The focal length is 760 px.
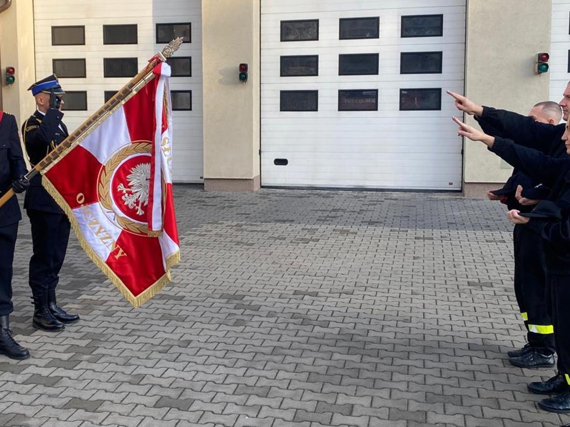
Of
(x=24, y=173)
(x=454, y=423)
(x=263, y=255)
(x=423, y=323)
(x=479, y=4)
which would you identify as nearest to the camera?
(x=454, y=423)

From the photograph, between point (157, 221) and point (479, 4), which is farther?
point (479, 4)

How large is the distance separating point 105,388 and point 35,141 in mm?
2104

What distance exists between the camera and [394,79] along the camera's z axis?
13748 mm

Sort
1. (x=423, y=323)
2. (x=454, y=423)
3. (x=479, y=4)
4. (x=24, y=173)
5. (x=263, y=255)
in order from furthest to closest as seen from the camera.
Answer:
(x=479, y=4)
(x=263, y=255)
(x=423, y=323)
(x=24, y=173)
(x=454, y=423)

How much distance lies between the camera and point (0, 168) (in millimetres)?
5077

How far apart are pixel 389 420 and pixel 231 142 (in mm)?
10249

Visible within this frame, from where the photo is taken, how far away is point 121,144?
5.26 meters

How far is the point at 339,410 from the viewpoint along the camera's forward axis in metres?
4.40

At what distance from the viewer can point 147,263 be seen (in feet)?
17.3

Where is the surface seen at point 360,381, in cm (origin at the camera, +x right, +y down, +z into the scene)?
(48, 108, 488)

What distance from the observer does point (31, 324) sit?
19.7 feet

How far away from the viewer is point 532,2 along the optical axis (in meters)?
12.9

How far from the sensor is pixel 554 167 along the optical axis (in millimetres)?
4574

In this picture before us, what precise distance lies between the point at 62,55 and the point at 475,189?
8272 millimetres

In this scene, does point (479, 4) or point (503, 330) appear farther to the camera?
point (479, 4)

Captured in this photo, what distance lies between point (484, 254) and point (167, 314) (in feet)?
14.0

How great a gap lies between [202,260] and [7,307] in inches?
136

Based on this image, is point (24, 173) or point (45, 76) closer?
point (24, 173)

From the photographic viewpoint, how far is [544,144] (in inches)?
198

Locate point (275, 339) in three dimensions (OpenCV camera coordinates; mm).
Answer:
(-73, 955, 5746)

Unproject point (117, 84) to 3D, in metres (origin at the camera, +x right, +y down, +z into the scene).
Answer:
(-3.27, -2.53, 14.53)

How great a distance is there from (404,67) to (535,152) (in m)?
9.36
